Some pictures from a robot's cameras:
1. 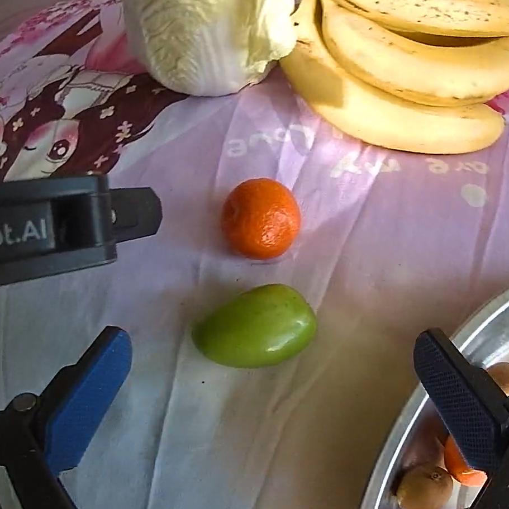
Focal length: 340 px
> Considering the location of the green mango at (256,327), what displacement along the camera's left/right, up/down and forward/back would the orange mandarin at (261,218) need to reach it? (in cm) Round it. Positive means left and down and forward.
+0, +5, -2
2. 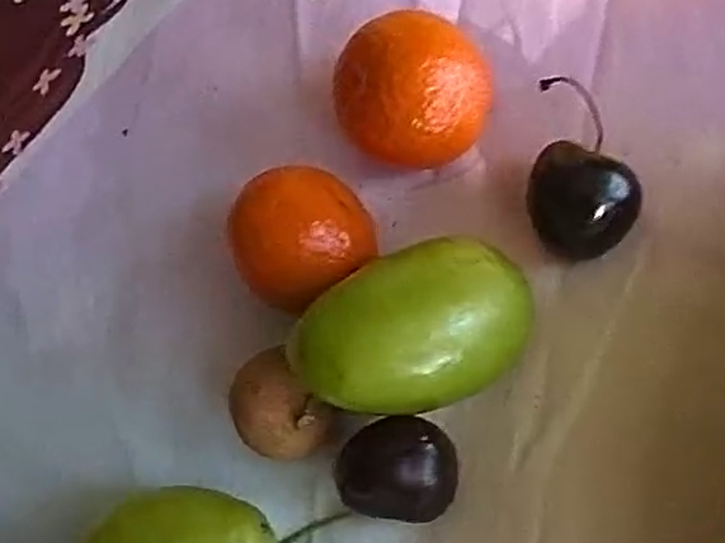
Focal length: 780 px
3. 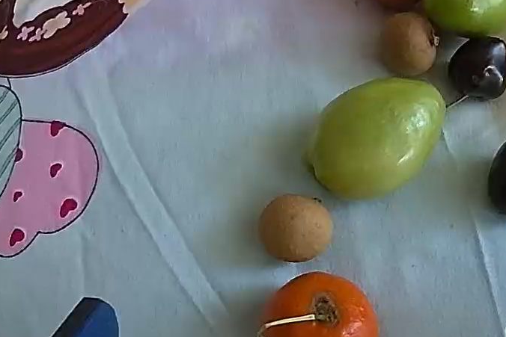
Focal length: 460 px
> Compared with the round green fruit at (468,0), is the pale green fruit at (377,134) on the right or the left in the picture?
left
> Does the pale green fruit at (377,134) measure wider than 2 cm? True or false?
true
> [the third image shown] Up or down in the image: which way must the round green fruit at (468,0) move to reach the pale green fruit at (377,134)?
down
